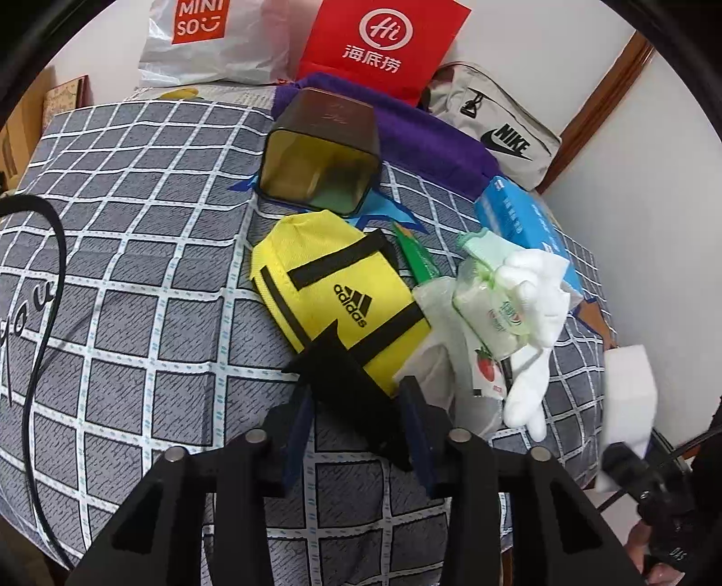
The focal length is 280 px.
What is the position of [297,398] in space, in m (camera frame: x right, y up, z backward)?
(-0.023, -0.032, -0.100)

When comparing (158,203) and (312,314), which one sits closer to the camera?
(312,314)

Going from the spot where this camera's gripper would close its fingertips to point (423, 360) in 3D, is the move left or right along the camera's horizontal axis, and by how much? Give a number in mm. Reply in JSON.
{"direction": "right", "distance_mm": 32}

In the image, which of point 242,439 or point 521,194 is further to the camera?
point 521,194

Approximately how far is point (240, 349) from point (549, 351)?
0.677 ft

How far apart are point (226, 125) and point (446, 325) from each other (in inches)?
10.77

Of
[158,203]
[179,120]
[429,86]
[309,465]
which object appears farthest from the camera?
[429,86]

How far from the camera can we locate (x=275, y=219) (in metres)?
0.183

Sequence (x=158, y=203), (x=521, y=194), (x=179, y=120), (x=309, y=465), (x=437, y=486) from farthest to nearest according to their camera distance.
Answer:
(x=521, y=194), (x=179, y=120), (x=158, y=203), (x=309, y=465), (x=437, y=486)

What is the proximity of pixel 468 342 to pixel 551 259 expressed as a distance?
0.371 ft

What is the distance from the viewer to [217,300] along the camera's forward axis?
0.131 metres

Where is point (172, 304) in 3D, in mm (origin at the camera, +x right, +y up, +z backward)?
(-97, 5, -123)

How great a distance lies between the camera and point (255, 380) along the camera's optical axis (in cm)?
12.1

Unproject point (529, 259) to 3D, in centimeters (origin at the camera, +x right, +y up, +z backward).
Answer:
(12.8, 4.0, -17.5)

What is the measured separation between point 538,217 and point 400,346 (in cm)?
24.0

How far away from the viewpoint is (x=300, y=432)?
8.8cm

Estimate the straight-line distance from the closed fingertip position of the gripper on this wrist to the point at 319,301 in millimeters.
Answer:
44

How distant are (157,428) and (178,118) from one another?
0.288m

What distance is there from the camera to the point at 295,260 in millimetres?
135

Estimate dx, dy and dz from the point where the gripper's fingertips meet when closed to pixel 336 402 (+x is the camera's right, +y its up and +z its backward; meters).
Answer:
(-0.009, -0.005, 0.012)

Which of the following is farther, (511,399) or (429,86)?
(429,86)

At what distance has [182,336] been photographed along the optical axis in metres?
0.120

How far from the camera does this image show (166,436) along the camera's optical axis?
0.316ft

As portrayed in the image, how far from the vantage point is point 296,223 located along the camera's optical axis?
5.59 inches

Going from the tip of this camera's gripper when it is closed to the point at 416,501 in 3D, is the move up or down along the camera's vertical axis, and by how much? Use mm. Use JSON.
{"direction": "down", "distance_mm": 66}

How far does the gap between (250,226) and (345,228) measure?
63mm

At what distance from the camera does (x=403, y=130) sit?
1.188 ft
